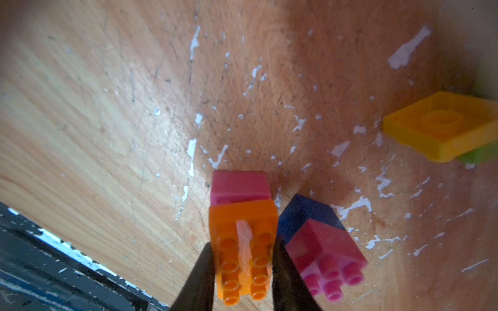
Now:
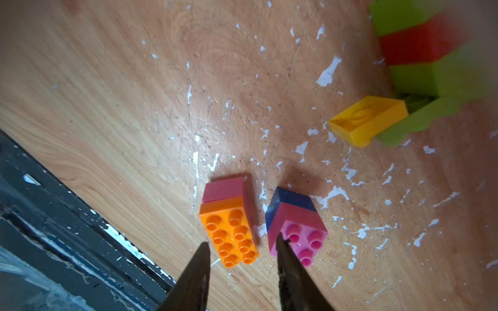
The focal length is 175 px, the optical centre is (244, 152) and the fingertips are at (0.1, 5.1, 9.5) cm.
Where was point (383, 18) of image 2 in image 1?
out of view
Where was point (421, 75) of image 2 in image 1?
out of view
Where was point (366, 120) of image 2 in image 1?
[458, 128]
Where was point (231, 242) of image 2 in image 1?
[243, 268]
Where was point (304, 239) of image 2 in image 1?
[339, 273]
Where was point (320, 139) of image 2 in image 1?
[365, 140]
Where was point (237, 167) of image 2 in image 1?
[250, 166]
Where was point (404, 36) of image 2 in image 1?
out of view
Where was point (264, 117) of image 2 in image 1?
[304, 100]
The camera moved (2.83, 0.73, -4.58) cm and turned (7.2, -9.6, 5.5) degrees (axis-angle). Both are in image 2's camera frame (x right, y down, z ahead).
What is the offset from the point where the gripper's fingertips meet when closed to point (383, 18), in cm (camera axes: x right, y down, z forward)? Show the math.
Same point in image 1: out of view, so can't triangulate
Depth ≈ 10.1 cm
Right of the camera ≈ 8.1 cm
Down from the camera ≈ -7.3 cm
From the fingertips = (right, down, depth) − fingertips = (8.1, -7.3, 10.1) − (0.1, 5.1, 9.5) = (8.0, -12.4, 0.6) cm
Between the fingers? no
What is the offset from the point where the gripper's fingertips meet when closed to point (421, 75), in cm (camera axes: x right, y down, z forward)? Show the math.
Same point in image 1: out of view, so can't triangulate
Depth ≈ 9.7 cm
Right of the camera ≈ 9.9 cm
Down from the camera ≈ -4.0 cm
From the fingertips = (right, down, depth) − fingertips = (9.9, -4.0, 9.7) − (0.1, 5.1, 9.5) = (9.8, -9.1, 0.2) cm
Between the fingers? no
